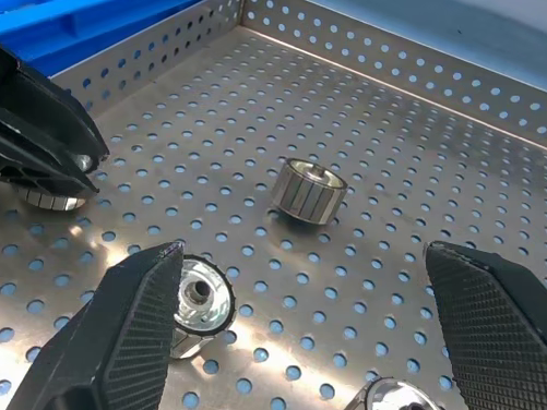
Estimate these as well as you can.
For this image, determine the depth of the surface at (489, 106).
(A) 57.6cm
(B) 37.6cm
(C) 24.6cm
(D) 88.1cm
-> B
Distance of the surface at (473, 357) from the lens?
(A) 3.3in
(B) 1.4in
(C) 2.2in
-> A
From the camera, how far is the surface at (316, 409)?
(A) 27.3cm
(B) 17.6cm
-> B
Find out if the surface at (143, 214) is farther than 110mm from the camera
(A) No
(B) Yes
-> B
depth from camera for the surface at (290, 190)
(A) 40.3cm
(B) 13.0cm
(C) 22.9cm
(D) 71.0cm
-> C
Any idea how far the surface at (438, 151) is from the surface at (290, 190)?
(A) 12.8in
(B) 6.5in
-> B
